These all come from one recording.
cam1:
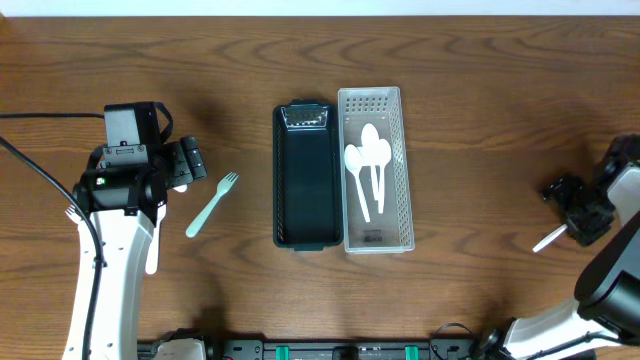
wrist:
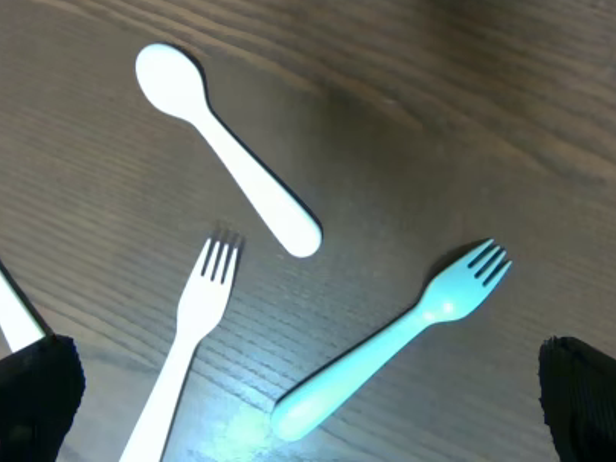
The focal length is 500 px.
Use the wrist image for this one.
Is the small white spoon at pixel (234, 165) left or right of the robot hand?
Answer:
Left
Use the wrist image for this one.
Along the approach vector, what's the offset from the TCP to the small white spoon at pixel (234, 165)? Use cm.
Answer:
19.6 cm
